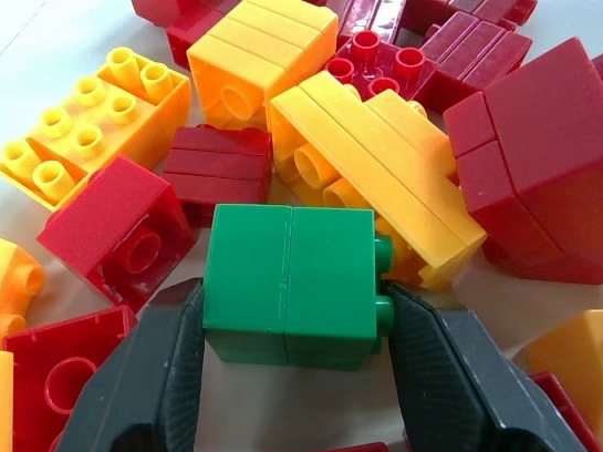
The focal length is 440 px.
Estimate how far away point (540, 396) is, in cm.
6.2
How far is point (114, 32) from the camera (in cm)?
18.2
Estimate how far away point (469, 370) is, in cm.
6.5
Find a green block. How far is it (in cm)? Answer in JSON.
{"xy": [294, 285], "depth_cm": 9.4}
